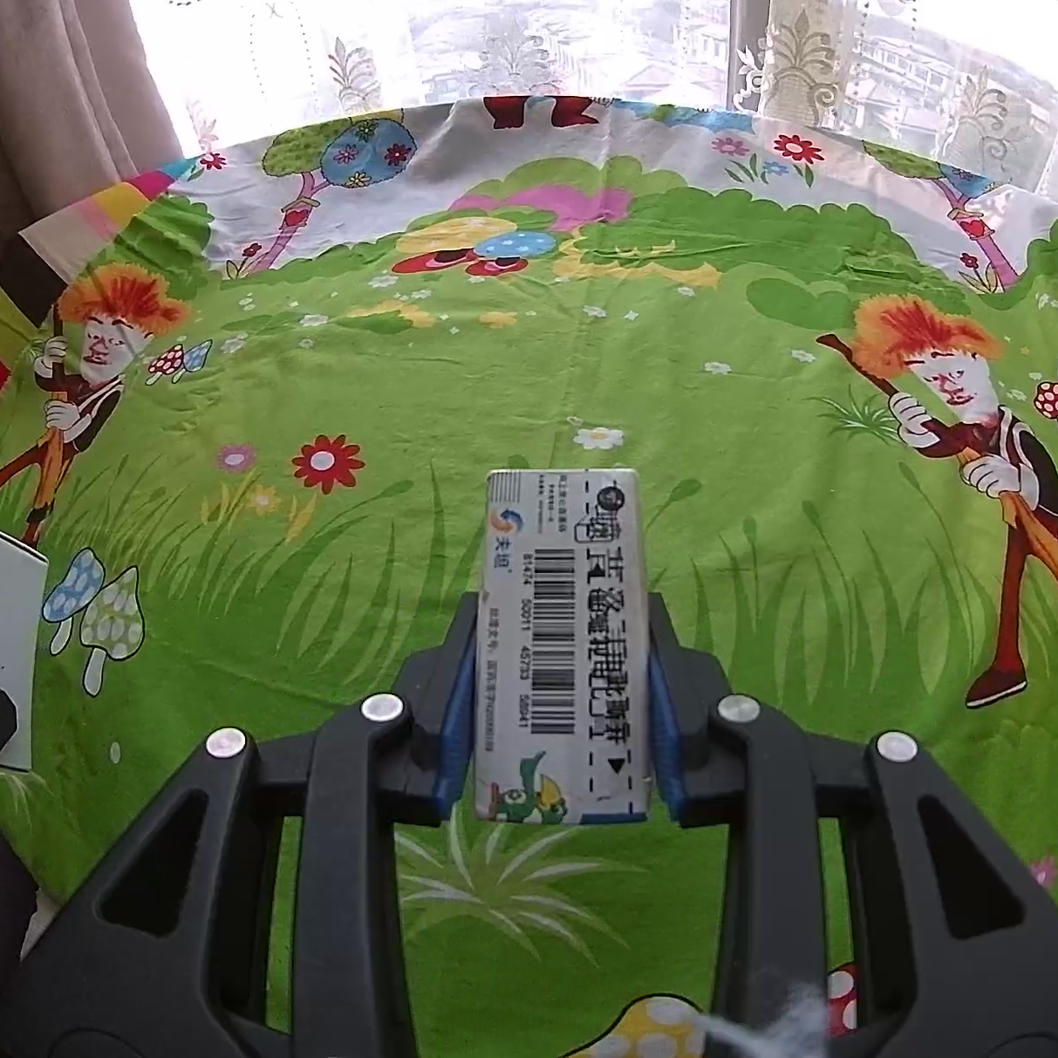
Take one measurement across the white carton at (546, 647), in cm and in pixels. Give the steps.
Physical size: about 3.2 cm
Opposite edges: (478, 647), (649, 647)
Apparent size = 649 - 478 = 171 px
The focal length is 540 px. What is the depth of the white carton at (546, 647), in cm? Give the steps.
Distance = focal length * physical size / apparent size = 540 * 3.2 / 171 = 10.1 cm
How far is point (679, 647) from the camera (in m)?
0.09
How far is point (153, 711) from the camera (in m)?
0.16
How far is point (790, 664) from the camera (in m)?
0.17
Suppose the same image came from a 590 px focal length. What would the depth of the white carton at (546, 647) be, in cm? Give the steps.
Distance = focal length * physical size / apparent size = 590 * 3.2 / 171 = 11.0 cm
